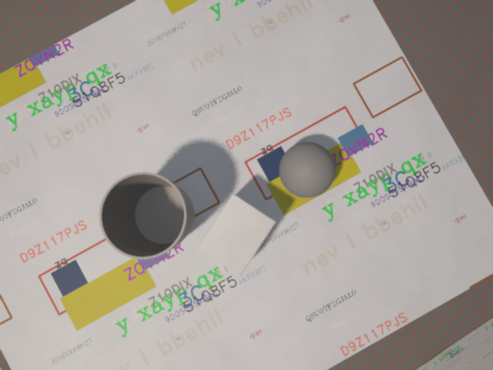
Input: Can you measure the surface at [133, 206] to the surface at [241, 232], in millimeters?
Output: 125
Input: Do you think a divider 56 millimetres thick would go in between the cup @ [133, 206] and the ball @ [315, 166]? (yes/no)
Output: Yes
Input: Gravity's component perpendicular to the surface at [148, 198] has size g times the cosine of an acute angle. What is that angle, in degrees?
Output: 1
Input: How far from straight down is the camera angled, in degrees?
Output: 3
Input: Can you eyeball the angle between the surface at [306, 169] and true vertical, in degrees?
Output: 80
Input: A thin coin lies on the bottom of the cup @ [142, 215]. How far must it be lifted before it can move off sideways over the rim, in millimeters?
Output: 108
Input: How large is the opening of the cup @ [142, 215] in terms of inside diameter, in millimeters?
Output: 69
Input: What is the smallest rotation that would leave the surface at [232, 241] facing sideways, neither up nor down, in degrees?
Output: 90
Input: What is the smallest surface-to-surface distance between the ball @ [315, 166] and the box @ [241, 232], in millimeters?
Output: 34
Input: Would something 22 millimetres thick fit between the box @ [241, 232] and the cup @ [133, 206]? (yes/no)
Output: No
